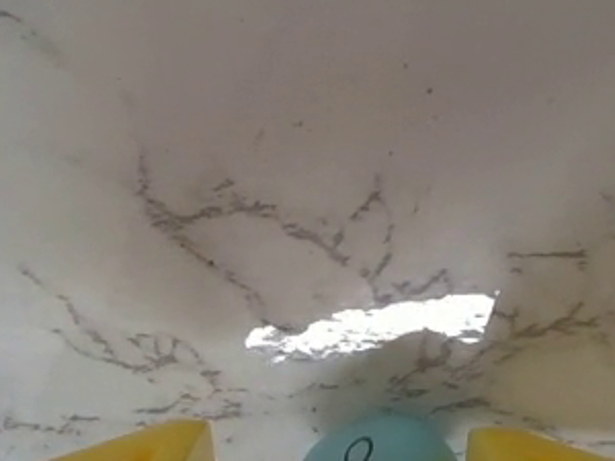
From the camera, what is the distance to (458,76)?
0.08m

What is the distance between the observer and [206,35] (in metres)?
0.08

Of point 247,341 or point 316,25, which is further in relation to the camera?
point 247,341

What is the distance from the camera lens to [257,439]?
114mm

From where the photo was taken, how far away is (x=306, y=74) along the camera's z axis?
83 mm

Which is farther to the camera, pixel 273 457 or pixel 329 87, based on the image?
pixel 273 457

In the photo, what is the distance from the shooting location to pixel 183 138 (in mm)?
91

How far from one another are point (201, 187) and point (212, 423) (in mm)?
38

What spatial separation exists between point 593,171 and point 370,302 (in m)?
0.03

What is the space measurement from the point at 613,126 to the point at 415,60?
0.067 feet

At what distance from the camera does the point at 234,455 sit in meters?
0.12

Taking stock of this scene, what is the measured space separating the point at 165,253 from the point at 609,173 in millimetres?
53

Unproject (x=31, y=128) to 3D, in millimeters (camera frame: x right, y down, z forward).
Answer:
(-33, -12, 96)

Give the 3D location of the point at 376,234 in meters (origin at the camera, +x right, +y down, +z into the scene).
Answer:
(0.008, 0.000, 0.091)

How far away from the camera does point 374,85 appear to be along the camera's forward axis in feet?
0.27

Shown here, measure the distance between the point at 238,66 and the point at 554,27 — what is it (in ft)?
0.11

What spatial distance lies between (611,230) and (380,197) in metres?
0.02

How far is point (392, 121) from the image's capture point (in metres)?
0.08

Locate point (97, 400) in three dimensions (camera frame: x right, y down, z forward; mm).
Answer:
(-30, 24, 119)

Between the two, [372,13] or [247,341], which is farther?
[247,341]

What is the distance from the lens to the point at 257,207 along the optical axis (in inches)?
3.69
